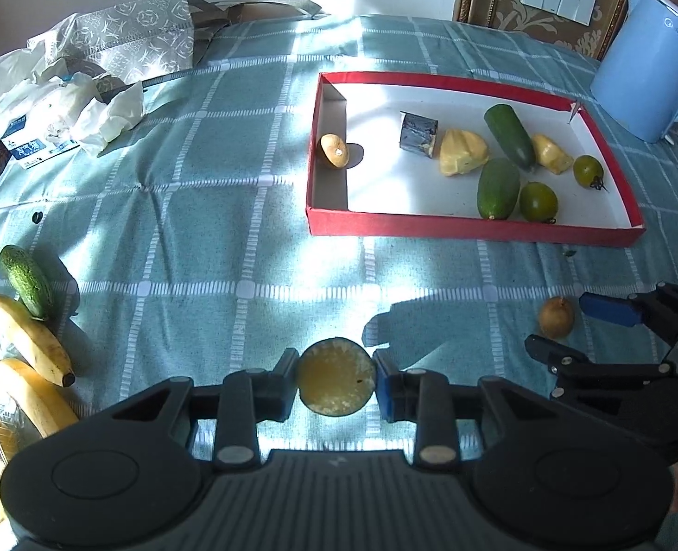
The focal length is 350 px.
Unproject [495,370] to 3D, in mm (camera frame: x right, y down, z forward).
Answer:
(108, 66, 216)

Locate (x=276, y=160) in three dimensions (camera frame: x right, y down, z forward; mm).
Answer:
(-56, -103, 297)

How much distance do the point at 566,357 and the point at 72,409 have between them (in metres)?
0.347

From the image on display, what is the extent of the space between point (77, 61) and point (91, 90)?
6.5cm

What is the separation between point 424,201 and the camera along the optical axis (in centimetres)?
27.3

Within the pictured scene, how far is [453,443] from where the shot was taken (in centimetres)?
6.3

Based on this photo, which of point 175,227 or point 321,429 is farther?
point 175,227

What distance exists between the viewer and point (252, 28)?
1.426 ft

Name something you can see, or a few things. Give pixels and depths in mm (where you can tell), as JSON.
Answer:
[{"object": "cucumber", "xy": [26, 281]}, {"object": "patterned bag", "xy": [117, 47], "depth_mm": 325}, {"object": "blue kettle", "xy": [649, 61]}]

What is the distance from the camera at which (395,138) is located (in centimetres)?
30.6

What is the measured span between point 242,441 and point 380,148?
0.938 ft

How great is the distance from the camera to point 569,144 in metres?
0.313

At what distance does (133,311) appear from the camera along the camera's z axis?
0.236 metres

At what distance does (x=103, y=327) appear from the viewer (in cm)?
22.9

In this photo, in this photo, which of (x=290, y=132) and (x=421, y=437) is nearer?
(x=421, y=437)

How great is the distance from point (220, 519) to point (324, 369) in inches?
3.44

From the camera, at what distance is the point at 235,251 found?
25.3 centimetres

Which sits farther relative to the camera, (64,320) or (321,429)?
(64,320)
